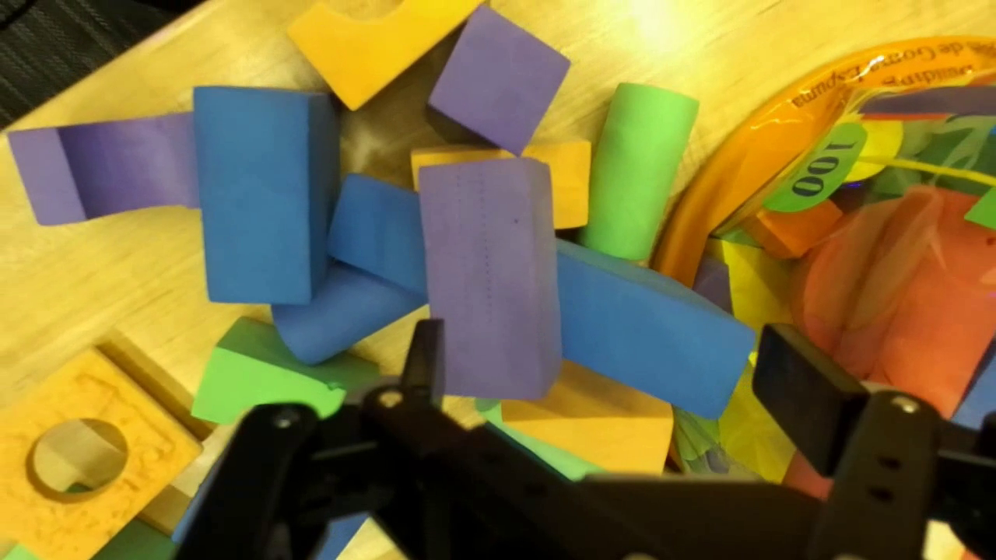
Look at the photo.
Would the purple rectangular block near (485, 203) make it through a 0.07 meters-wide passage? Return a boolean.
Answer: true
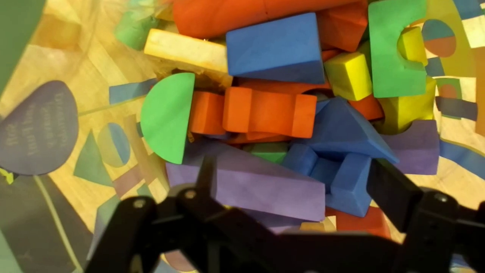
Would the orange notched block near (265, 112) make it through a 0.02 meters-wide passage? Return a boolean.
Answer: false
